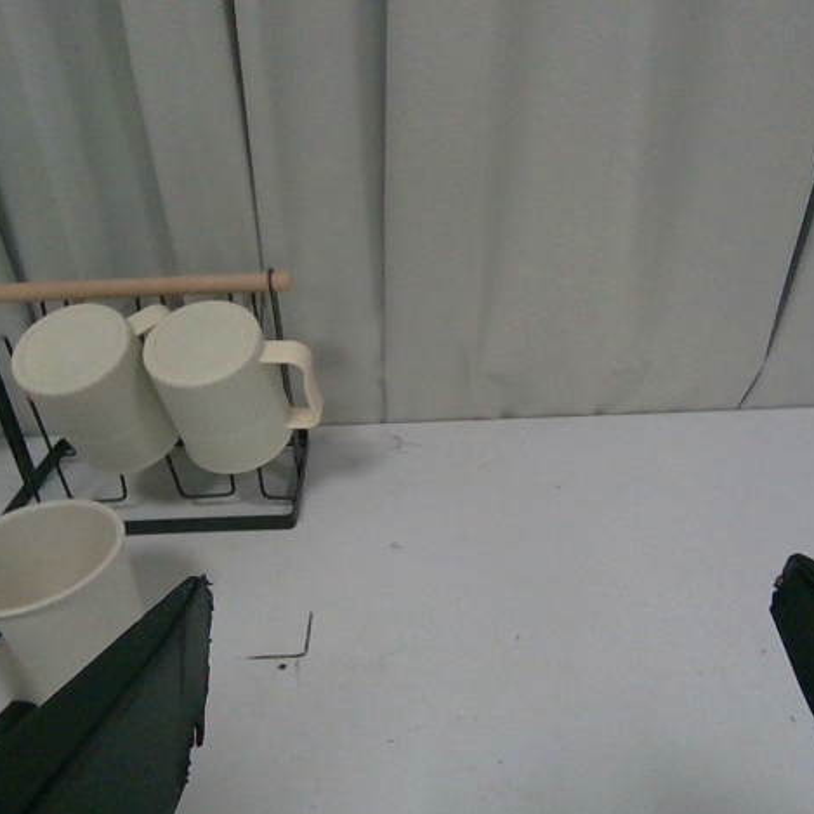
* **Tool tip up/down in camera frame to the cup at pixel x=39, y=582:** down
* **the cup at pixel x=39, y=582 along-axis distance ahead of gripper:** 230 mm
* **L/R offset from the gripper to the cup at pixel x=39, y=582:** 229 mm left
